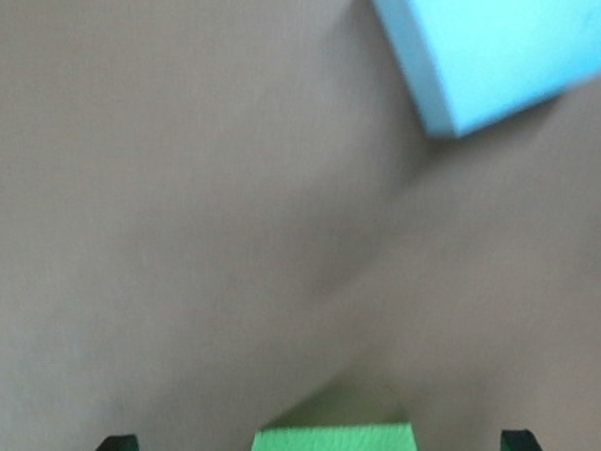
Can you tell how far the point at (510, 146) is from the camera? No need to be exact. 218 mm.
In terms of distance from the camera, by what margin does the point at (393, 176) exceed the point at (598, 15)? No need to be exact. I'd say 66 mm.
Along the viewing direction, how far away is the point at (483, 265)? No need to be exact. Depth: 225 mm.
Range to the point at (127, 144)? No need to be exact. Looks like 227 mm.
